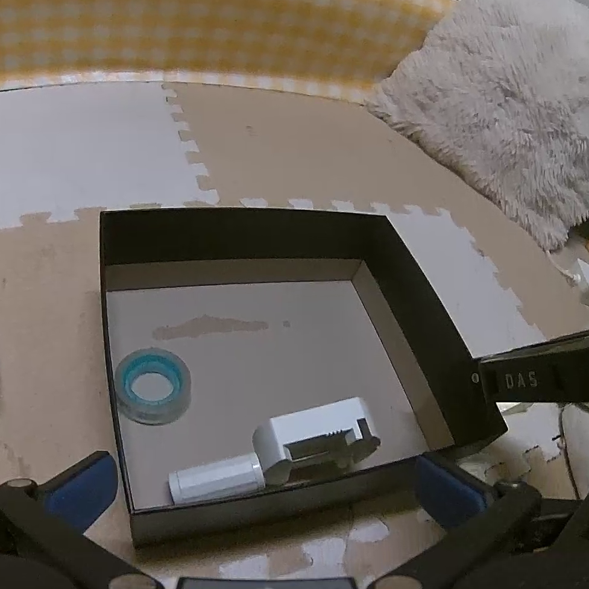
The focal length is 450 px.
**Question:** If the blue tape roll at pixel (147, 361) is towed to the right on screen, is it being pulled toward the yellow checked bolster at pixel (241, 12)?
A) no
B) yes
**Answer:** B)

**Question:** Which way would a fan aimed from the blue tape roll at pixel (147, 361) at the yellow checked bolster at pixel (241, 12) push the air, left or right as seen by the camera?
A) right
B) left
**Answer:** A)

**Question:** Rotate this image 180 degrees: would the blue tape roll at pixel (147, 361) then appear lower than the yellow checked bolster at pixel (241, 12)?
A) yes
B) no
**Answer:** B)

